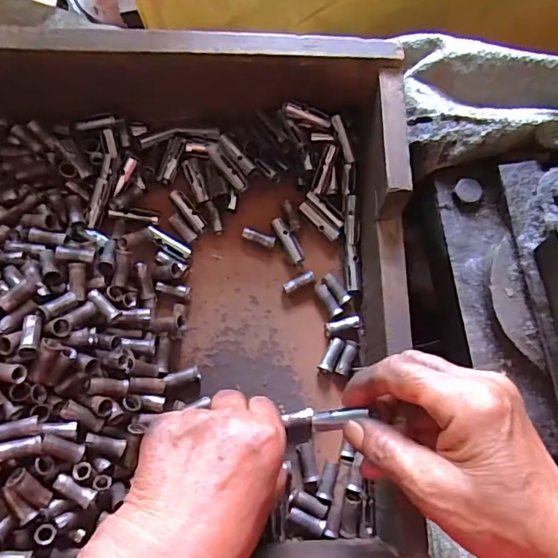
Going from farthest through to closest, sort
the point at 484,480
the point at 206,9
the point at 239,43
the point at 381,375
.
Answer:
the point at 206,9 > the point at 239,43 > the point at 381,375 > the point at 484,480

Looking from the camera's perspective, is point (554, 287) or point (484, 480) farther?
point (554, 287)

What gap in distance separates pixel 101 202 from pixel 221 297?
11.0 centimetres

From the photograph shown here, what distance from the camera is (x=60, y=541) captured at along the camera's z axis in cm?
28.7

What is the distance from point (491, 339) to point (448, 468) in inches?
5.14

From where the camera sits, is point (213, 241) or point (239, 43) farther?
point (213, 241)

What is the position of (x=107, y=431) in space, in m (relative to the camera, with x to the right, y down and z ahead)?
(-0.107, 0.096, 0.315)

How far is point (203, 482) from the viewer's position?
25.1cm

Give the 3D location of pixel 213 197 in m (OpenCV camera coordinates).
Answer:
(-0.048, -0.060, 0.371)

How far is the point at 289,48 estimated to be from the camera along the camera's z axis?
32.8 cm

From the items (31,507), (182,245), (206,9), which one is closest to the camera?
(31,507)

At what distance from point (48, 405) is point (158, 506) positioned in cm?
10.2

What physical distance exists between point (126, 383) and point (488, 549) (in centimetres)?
22.0

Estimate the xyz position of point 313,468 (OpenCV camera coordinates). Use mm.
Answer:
(24, 129, 342)

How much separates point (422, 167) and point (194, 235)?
0.570 feet

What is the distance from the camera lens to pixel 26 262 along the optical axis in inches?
12.86

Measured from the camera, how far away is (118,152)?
0.37 metres

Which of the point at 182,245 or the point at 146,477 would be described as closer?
the point at 146,477

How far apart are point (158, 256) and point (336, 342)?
142 mm

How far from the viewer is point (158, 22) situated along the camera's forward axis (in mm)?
471

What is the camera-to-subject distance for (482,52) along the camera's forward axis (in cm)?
35.9

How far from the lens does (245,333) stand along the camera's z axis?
0.37 meters

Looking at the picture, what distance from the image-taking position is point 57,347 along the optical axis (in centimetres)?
30.2
